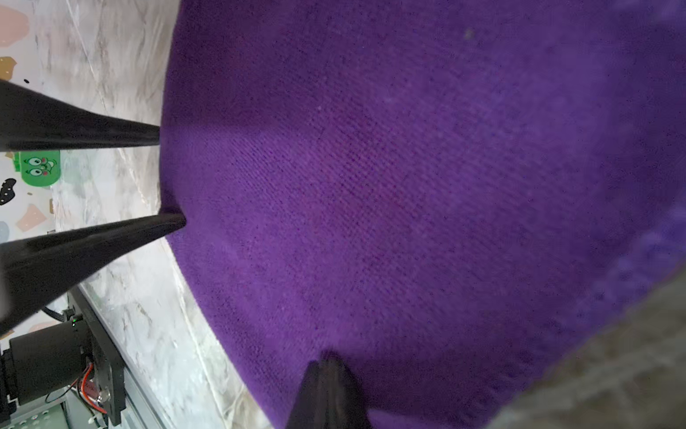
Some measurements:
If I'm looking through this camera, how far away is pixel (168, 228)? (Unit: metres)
About 0.139m
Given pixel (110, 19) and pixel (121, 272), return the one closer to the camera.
Pixel (110, 19)
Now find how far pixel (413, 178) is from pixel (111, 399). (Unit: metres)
About 0.357m
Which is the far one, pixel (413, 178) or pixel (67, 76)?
Pixel (67, 76)
